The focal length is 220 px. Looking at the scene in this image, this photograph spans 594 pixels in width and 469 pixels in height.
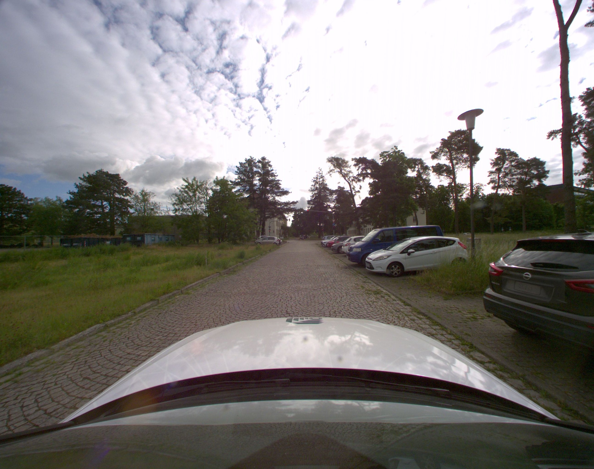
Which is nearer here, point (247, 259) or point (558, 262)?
point (558, 262)

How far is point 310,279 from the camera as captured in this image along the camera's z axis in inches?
307

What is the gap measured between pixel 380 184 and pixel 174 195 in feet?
102

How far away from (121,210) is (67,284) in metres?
66.8

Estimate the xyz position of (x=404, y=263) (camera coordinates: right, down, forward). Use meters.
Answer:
(3.91, 1.11, 8.40)

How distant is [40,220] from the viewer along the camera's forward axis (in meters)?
55.7

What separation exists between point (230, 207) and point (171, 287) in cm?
2851

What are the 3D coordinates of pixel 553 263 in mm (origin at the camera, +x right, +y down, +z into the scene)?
(2965, 355, 2613)

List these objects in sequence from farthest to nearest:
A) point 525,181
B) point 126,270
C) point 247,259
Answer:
point 525,181 → point 247,259 → point 126,270

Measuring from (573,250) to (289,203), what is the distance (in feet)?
175

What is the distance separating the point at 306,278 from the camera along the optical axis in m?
8.02

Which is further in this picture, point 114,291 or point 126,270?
point 126,270

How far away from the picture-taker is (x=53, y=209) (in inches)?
2184

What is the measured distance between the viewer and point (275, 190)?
187 ft

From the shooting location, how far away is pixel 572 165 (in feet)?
43.6

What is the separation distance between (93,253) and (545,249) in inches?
949

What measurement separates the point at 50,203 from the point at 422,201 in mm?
99411

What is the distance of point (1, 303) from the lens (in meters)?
5.27

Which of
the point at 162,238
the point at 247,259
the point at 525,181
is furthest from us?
the point at 525,181

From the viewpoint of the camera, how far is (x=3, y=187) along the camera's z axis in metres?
59.8

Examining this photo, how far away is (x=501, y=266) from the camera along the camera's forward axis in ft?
10.4

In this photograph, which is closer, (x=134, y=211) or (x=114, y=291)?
(x=114, y=291)

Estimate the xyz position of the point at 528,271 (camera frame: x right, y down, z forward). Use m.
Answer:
(2.87, 0.47, 2.80)
